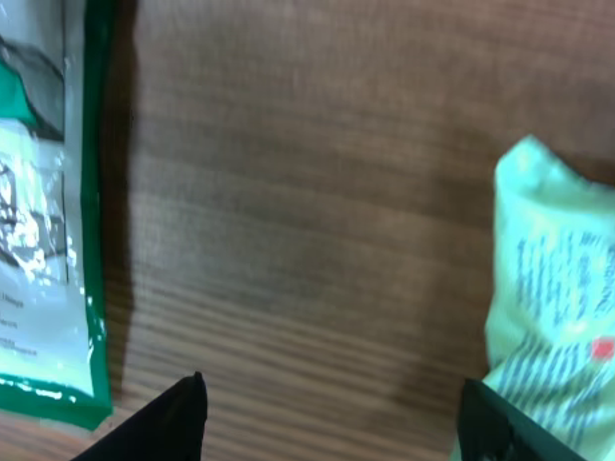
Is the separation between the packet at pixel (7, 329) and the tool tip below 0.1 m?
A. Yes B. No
B
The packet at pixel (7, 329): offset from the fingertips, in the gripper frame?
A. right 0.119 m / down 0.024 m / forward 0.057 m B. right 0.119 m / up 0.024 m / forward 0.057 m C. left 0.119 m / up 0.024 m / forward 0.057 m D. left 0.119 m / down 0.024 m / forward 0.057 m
D
